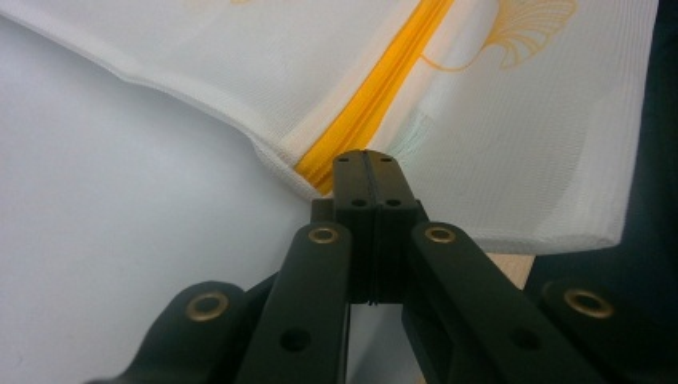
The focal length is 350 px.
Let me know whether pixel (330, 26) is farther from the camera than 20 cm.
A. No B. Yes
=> A. No
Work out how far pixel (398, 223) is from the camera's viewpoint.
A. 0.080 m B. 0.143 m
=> A. 0.080 m
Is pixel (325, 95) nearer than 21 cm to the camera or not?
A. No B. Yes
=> B. Yes
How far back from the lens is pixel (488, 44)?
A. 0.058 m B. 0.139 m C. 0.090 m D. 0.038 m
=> B. 0.139 m
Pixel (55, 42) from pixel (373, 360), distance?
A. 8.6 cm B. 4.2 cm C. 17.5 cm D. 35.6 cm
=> C. 17.5 cm
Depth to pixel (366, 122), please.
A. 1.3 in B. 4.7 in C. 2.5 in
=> B. 4.7 in
